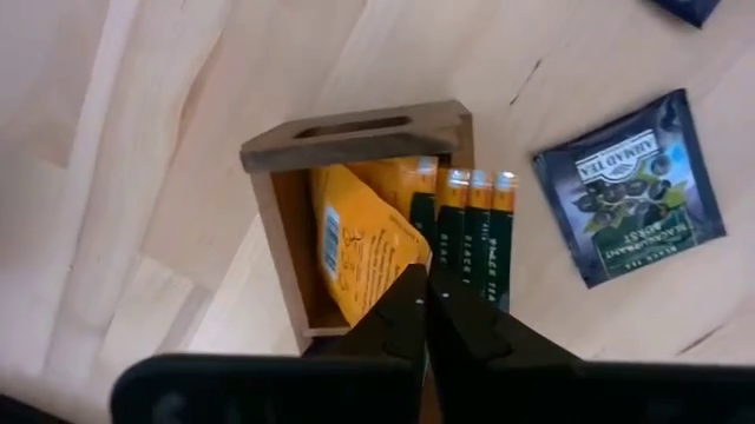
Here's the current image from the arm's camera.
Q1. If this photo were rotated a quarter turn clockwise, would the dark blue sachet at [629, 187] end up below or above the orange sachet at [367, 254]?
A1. below

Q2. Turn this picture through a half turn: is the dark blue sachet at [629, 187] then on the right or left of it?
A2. left

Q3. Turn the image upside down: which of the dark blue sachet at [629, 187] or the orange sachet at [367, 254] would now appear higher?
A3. the orange sachet

